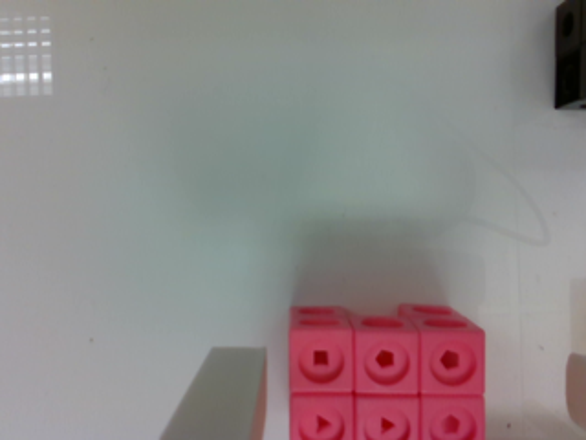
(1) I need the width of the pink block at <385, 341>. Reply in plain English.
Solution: 0.019 m wide.
